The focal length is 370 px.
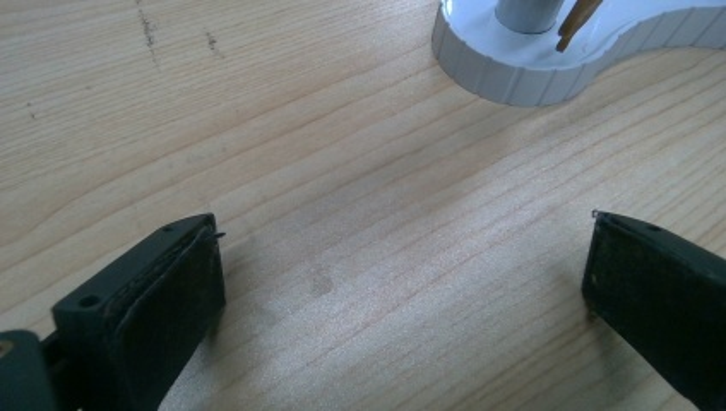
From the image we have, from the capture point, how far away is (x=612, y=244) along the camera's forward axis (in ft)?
0.25

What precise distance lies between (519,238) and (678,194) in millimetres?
50

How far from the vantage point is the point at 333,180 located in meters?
0.11

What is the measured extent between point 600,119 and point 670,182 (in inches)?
1.08

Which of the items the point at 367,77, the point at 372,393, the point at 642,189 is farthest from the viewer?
the point at 367,77

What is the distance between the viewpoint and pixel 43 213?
0.349ft

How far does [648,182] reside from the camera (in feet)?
0.36

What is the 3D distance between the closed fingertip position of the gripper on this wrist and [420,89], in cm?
5.0

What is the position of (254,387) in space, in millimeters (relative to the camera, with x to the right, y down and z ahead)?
(-25, 42, 86)

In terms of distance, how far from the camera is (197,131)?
11.9cm

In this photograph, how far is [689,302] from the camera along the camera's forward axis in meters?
0.06

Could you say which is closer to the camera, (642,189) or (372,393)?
(372,393)

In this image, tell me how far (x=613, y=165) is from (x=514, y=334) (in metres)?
0.06

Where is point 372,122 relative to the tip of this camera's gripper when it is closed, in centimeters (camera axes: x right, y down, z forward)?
(-0.7, -3.4, 0.7)

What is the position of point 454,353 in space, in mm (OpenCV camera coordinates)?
(22, 35, 88)

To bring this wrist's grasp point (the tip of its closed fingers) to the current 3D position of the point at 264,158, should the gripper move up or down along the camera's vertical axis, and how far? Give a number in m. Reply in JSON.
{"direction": "up", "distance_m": 0.022}

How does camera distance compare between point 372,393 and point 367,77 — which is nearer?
point 372,393

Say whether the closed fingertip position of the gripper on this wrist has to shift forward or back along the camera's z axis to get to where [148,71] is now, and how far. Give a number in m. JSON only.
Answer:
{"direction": "forward", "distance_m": 0.018}

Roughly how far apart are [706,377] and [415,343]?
53mm

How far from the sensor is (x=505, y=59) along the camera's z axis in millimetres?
113

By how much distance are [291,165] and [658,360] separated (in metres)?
0.10

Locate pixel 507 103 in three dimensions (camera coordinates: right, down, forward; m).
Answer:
(0.048, -0.034, 0.122)

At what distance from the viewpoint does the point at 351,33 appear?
139mm

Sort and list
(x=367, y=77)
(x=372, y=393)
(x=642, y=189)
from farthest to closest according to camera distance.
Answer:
1. (x=367, y=77)
2. (x=642, y=189)
3. (x=372, y=393)

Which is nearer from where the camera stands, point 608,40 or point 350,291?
point 350,291

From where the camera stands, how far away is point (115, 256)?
0.10 m

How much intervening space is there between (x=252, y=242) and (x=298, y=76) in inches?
2.46
